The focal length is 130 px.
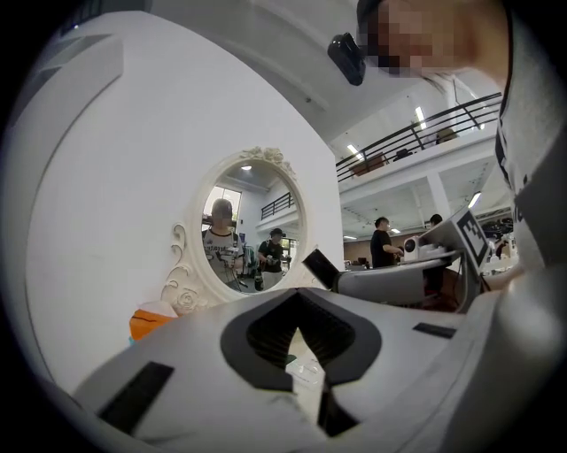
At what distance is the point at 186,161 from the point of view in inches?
15.60

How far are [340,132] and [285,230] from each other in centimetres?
377.2

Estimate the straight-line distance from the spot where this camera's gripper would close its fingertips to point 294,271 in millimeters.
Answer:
505

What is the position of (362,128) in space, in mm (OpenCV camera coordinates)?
(1944, -2543, 2773)

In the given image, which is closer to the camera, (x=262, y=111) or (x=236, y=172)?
(x=236, y=172)

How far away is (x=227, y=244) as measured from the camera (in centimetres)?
46.3

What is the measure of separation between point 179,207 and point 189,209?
36mm

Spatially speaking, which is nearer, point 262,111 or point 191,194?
point 191,194

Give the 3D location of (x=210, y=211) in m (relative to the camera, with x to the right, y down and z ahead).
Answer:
(-0.279, -0.049, 0.436)

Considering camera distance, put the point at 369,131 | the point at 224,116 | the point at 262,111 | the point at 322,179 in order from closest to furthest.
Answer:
1. the point at 224,116
2. the point at 262,111
3. the point at 322,179
4. the point at 369,131

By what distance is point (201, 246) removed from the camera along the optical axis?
0.387m

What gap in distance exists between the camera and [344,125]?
9.358 ft

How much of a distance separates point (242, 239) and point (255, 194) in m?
0.211

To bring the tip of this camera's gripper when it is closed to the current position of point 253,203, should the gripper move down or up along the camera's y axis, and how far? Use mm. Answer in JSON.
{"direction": "up", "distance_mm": 152}

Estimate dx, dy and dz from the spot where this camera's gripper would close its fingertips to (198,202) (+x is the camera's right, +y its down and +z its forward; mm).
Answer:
(-303, -130, 278)

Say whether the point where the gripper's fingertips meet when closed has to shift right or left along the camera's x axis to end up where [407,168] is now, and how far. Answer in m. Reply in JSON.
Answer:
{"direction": "right", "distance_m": 2.233}

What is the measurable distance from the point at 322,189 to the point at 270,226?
465mm

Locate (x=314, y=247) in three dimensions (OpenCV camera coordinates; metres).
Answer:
(0.137, 0.113, 0.676)

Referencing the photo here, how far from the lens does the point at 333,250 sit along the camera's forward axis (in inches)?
31.89

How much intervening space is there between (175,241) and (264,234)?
337 mm

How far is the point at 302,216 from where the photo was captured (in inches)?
26.35

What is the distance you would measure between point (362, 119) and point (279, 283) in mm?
3976

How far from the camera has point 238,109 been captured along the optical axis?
0.555 meters

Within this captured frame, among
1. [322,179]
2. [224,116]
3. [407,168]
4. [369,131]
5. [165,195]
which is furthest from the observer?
[369,131]

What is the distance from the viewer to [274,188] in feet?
2.107

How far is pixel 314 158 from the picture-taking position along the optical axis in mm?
879
